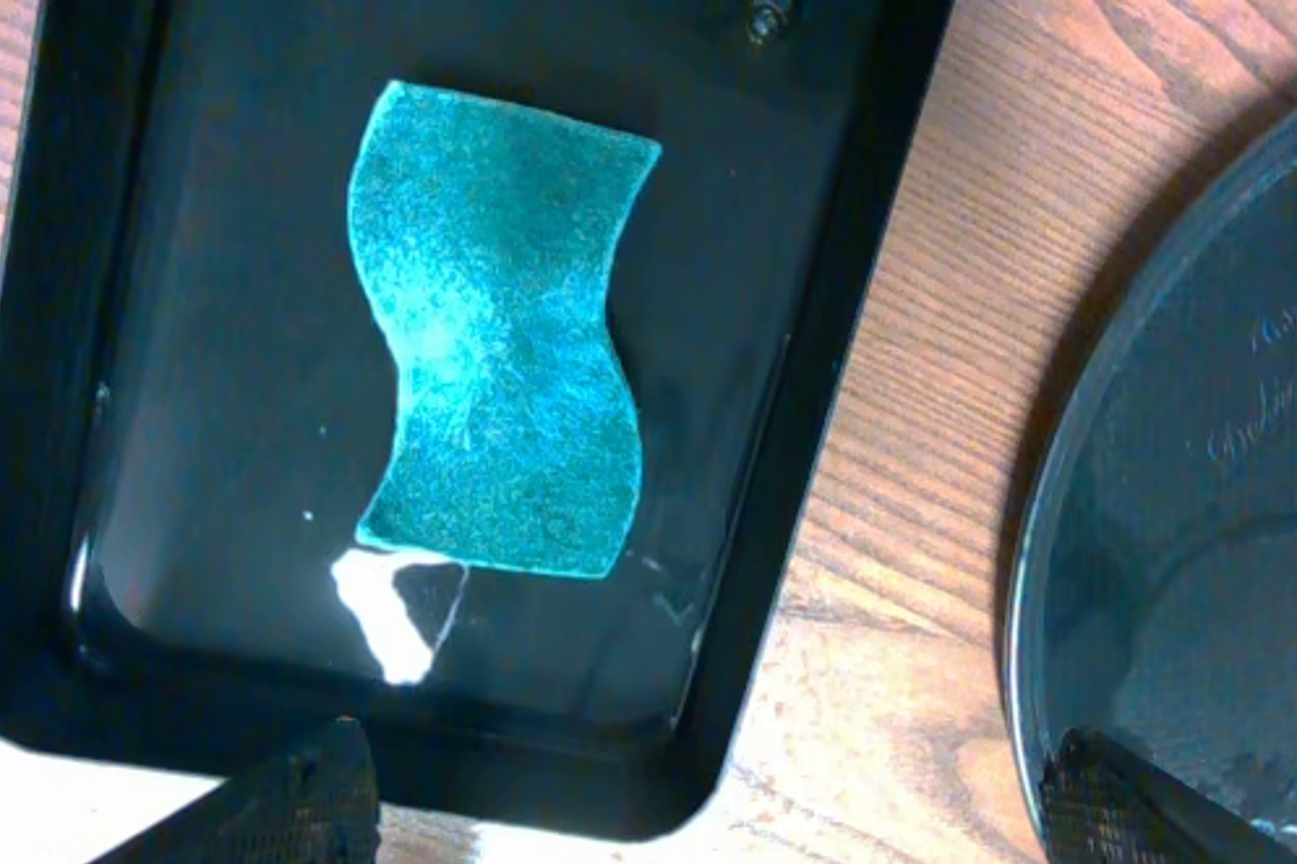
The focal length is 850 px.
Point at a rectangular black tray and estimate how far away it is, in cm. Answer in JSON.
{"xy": [186, 434], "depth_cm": 22.3}
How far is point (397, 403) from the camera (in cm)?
21.3
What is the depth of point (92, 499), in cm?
22.1
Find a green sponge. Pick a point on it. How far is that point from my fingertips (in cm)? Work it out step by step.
Where the fingertips would meet: pixel (702, 771), depth ≈ 9.5 cm
Green sponge: pixel (491, 184), depth ≈ 20.3 cm
Ahead = object depth - fingertip depth = 20.3 - 9.5 = 10.8 cm
Right of the fingertips ≈ -5.2 cm
Down from the fingertips ≈ -10.3 cm
Distance = √(ahead² + right² + down²) = √(10.8² + (-5.2)² + (-10.3)²) = 15.8 cm
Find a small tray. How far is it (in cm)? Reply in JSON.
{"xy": [1274, 614], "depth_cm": 29.4}
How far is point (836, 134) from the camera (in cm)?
23.9
